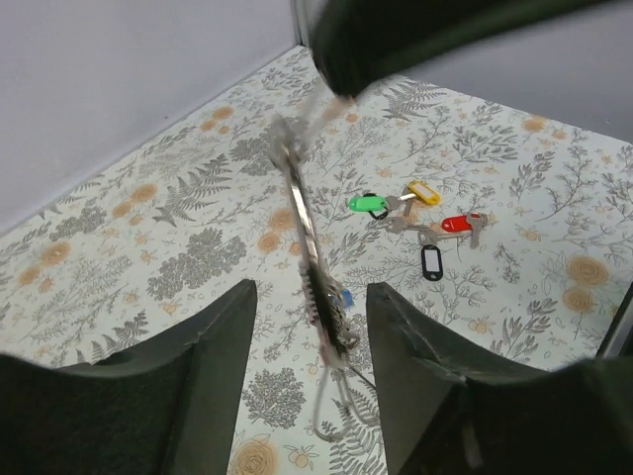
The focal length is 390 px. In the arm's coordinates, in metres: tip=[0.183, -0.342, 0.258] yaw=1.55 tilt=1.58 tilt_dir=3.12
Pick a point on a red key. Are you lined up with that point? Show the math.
Red key: pixel (451, 225)
Going straight down, the gripper lands at: (342, 443)
Gap right in the picture ≈ 0.142 m
Gap up in the picture ≈ 0.237 m
Picture right, in the arm's axes = (cos(yaw), sin(yaw)) = (cos(1.55), sin(1.55)) = (0.021, 1.000)
Picture up, in the arm's axes = (-sin(yaw), cos(yaw)) = (-1.000, 0.021)
Move = gap right × picture right + gap up × picture up = 0.142 × (0.021, 1.000) + 0.237 × (-1.000, 0.021) = (-0.234, 0.147) m
Target = tip + move = (0.183, -0.342) + (-0.234, 0.147) = (-0.051, -0.195) m
Distance to move = √((-0.234)² + 0.147²) = 0.276 m
Lined up (within 0.02 m)? 0.276 ≥ 0.02, so no
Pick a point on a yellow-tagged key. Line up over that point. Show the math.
Yellow-tagged key: pixel (420, 188)
Going straight down, the gripper lands at: (342, 443)
Gap right in the picture ≈ 0.115 m
Gap up in the picture ≈ 0.299 m
Picture right, in the arm's axes = (cos(yaw), sin(yaw)) = (cos(1.55), sin(1.55)) = (0.021, 1.000)
Picture up, in the arm's axes = (-sin(yaw), cos(yaw)) = (-1.000, 0.021)
Move = gap right × picture right + gap up × picture up = 0.115 × (0.021, 1.000) + 0.299 × (-1.000, 0.021) = (-0.297, 0.121) m
Target = tip + move = (0.183, -0.342) + (-0.297, 0.121) = (-0.114, -0.221) m
Distance to move = √((-0.297)² + 0.121²) = 0.321 m
Lined up already (within 0.02 m)? 0.321 ≥ 0.02, so no
